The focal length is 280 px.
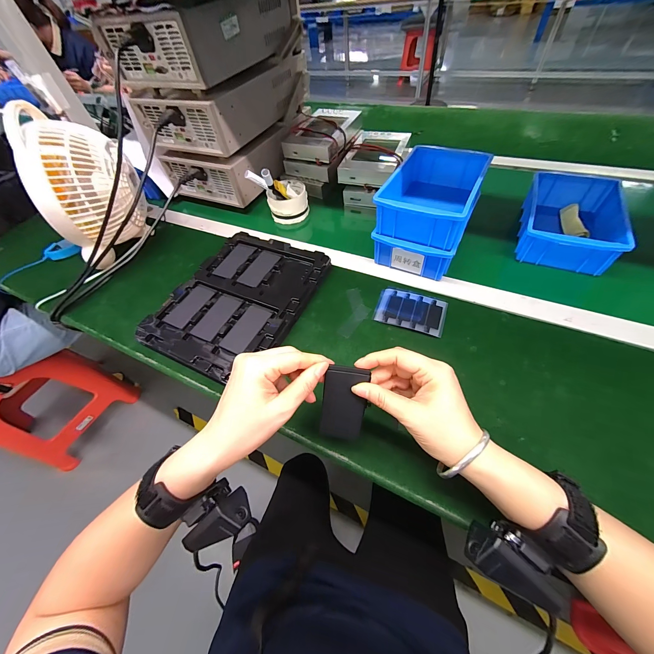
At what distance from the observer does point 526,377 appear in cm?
36.8

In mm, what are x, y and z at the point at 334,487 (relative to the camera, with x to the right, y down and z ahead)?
(26, 553, 956)

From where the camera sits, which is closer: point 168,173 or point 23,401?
point 168,173

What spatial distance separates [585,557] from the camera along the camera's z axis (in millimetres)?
195

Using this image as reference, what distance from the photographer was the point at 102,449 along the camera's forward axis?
1189 mm

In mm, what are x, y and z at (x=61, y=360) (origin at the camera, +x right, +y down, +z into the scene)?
(-917, 116, 958)

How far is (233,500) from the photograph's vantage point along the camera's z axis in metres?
0.25

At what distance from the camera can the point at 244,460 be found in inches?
40.65

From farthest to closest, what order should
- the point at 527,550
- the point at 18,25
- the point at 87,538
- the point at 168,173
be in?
the point at 168,173 → the point at 18,25 → the point at 87,538 → the point at 527,550

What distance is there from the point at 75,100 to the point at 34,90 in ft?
0.19

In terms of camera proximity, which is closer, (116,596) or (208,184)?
(116,596)

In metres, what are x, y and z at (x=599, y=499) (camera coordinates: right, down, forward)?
(0.285, 0.180, 0.290)

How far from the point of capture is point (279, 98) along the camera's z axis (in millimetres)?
636

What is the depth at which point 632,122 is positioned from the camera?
76.4 cm

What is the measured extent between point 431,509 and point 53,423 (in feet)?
5.24

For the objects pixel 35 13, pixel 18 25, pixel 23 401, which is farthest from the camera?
pixel 35 13

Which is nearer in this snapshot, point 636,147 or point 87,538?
point 87,538

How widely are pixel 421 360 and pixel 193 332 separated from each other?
347 millimetres

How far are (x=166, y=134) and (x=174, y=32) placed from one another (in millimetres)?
192

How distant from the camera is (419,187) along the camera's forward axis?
55.3cm

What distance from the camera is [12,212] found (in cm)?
72.2

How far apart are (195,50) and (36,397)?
4.828ft

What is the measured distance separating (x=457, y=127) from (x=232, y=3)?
2.288 feet
